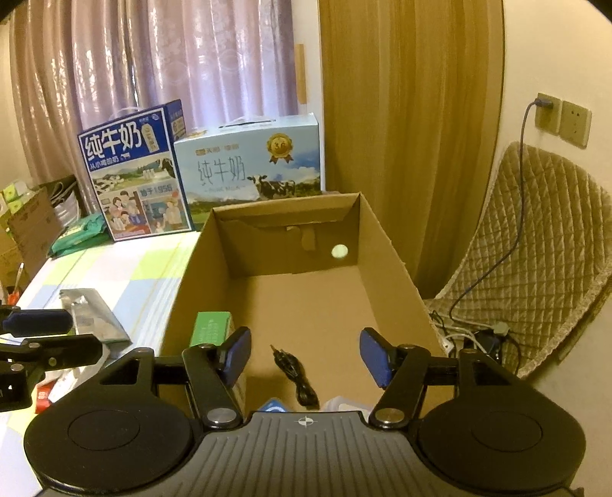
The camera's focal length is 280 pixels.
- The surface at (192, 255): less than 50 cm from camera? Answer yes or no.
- yes
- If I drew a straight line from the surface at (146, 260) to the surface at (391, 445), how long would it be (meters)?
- 0.581 m
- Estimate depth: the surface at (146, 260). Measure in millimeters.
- 517 mm
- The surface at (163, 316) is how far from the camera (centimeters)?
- 40.0 cm
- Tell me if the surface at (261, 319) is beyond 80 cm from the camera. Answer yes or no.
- no
